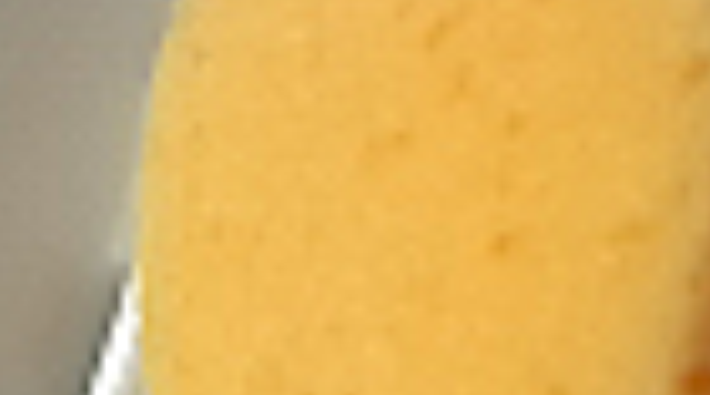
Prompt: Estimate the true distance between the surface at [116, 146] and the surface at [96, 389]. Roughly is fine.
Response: As the crow flies, the surface at [116, 146] to the surface at [96, 389] is 7 centimetres.

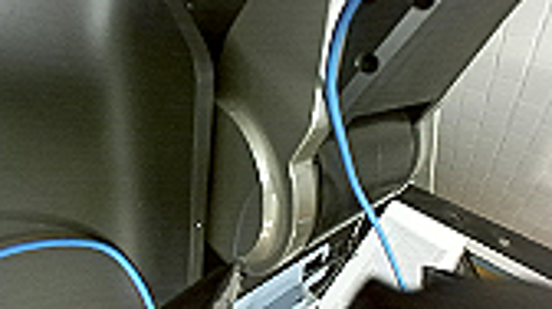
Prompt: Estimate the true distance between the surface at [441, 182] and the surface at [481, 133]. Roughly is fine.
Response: As the crow flies, the surface at [441, 182] to the surface at [481, 133] is 48 centimetres.

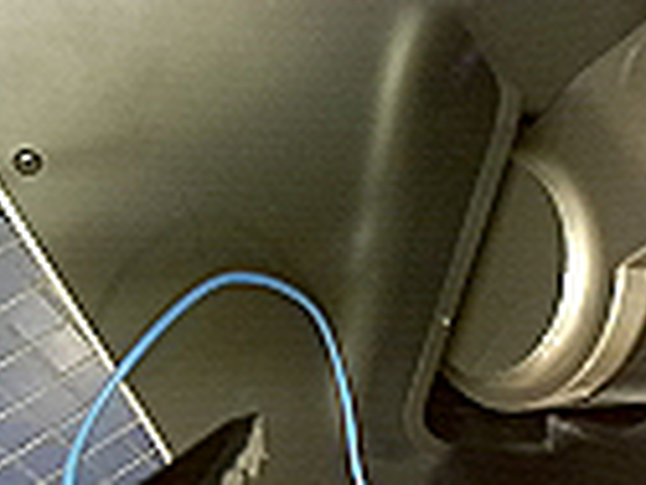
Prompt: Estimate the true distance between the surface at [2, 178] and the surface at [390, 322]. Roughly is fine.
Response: As the crow flies, the surface at [2, 178] to the surface at [390, 322] is 17 centimetres.

